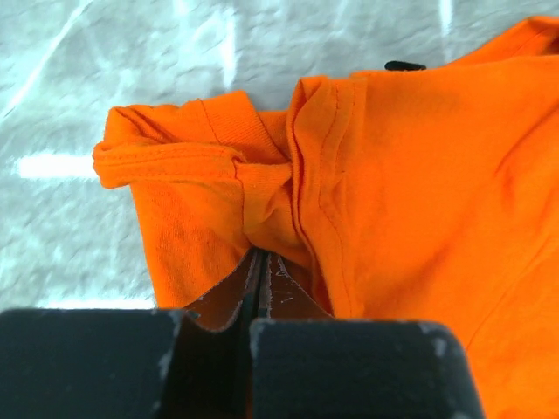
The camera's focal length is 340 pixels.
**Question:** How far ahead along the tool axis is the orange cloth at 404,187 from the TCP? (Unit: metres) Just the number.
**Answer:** 0.018

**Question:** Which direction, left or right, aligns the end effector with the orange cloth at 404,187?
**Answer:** right

